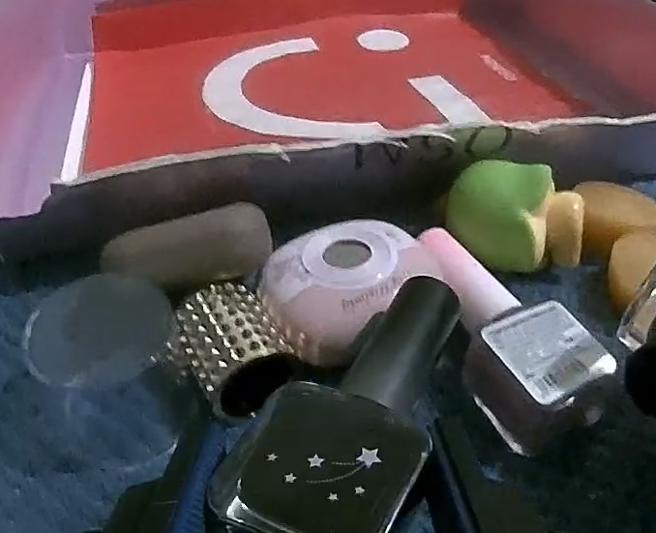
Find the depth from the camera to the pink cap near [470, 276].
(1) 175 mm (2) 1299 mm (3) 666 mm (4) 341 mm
(1) 175 mm
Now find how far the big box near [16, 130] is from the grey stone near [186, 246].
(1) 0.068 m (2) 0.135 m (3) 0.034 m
(2) 0.135 m
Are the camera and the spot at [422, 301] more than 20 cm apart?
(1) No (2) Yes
(1) No
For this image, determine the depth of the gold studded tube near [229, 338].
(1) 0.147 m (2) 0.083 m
(1) 0.147 m
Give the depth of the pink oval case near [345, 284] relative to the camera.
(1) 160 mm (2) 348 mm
(1) 160 mm
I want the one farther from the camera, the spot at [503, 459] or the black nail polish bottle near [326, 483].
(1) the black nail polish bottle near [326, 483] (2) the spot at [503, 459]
(2) the spot at [503, 459]
